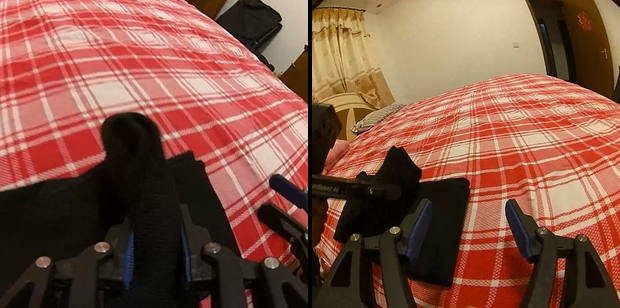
In this picture, how far from the camera is the plaid bed at <99, 54>? Report lengths in cm.
Answer: 28.0
How far off is the black pants at <13, 230> from whoever took this picture? Report lengths in cm.
Answer: 12.2
At what distance from the camera does pixel <253, 49> appear? Report lengths in cm.
Answer: 161.5
Which of the two, pixel <285, 59> or pixel <270, 172>, is further from the camera?
Answer: pixel <285, 59>
